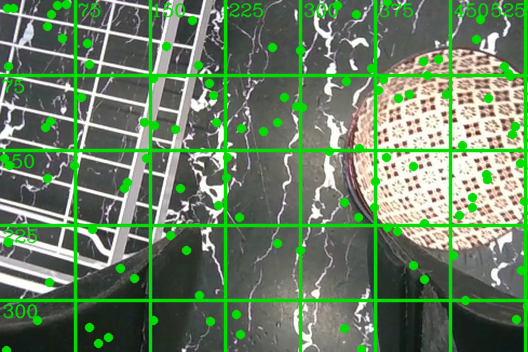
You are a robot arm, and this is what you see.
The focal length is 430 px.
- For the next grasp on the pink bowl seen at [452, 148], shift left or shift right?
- Right.
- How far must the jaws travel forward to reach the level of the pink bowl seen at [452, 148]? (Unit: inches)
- It's 4.2 inches.
